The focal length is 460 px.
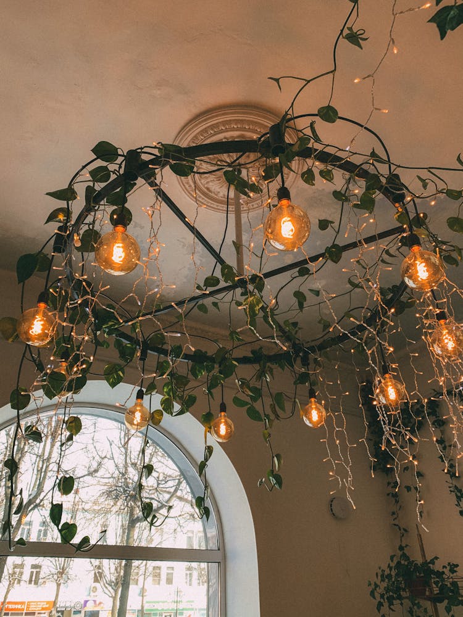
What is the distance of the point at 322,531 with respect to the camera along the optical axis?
3350 mm

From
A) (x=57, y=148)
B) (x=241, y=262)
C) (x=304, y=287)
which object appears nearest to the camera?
(x=241, y=262)

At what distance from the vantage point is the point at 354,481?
147 inches

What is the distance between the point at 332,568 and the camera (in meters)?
3.26

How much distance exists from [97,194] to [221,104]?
0.88 meters

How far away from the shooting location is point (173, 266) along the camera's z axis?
2971mm

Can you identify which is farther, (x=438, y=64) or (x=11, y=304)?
(x=11, y=304)

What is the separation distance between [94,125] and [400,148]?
55.4 inches

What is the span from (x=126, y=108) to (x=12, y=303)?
1543 mm

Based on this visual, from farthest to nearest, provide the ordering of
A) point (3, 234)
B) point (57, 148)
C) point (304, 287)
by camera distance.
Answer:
point (304, 287), point (3, 234), point (57, 148)

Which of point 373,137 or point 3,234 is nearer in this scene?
point 373,137

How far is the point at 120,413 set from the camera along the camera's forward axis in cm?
342

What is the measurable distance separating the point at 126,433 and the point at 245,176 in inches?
82.1

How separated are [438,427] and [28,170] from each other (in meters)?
3.37

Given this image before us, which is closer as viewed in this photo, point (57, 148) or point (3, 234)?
point (57, 148)

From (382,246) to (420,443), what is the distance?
189cm

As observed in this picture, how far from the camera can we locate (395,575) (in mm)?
3287

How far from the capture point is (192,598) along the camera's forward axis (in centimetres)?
317

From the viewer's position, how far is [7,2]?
1.59 m

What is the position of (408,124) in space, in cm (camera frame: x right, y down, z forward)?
(79, -82, 206)

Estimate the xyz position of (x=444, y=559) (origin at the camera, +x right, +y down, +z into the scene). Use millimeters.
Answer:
(1539, 1820, 3336)

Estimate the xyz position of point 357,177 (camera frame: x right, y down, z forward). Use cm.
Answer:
(37, -38, 134)

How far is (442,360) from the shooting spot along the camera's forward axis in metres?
1.89
